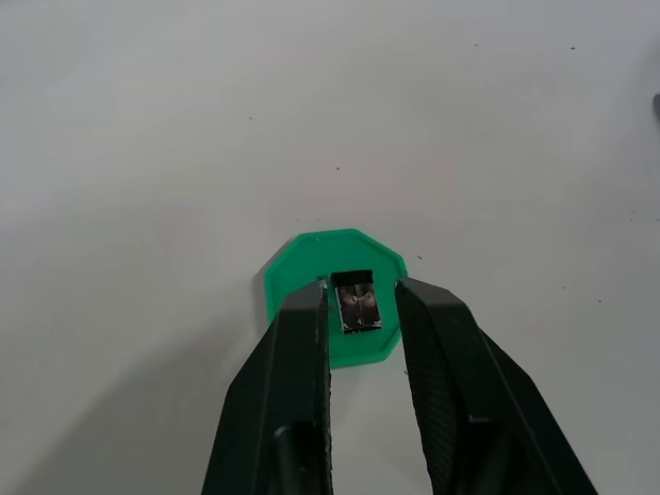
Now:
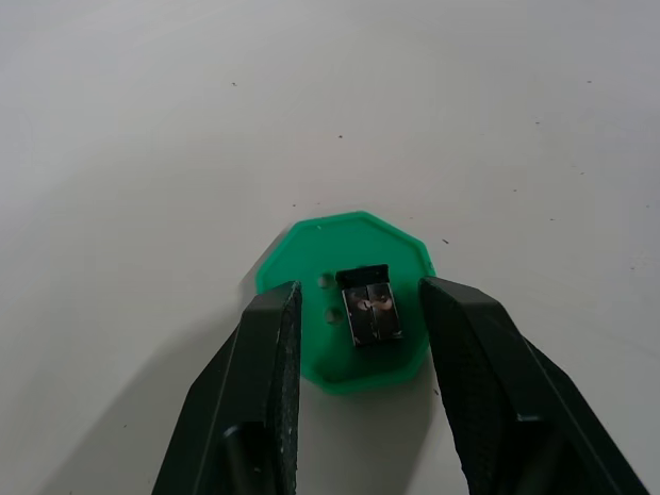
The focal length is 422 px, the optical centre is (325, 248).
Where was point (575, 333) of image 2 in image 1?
[516, 332]
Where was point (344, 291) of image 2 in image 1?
[337, 288]
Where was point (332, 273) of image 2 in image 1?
[328, 274]
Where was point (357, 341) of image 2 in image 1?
[345, 326]
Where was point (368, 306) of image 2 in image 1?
[356, 300]
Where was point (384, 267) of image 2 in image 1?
[369, 272]
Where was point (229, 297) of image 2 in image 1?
[242, 290]
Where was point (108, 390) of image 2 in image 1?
[138, 358]
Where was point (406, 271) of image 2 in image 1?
[386, 275]
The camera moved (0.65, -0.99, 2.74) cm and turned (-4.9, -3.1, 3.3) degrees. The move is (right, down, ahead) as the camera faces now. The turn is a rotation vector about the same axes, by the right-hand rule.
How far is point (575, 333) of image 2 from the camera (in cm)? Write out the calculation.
In image 1: (516, 332)
Lens distortion: small
Without the rotation = (516, 332) rotated by (4.9, 3.1, -3.3) degrees = (545, 285)
Shift in y = 285 - 333 = -48 px
Pixels from centre = 285 - 248 = 37 px
Depth = (focal length * move down - pixels from centre * move ahead) / shift = (422 * (-0.99) - 37 * 2.74) / (-48) = (-417.78 - 101.38) / (-48) = -519.16 / (-48) = 10.8 cm
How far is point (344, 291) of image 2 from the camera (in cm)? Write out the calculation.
In image 1: (337, 288)
Lens distortion: small
Without the rotation = (337, 288) rotated by (4.9, 3.1, -3.3) degrees = (361, 250)
Shift in y = 250 - 291 = -41 px
Pixels from centre = 250 - 248 = 2 px
Depth = (focal length * move down - pixels from centre * move ahead) / shift = (422 * (-0.99) - 2 * 2.74) / (-41) = (-417.78 - 5.48) / (-41) = -423.26 / (-41) = 10.3 cm
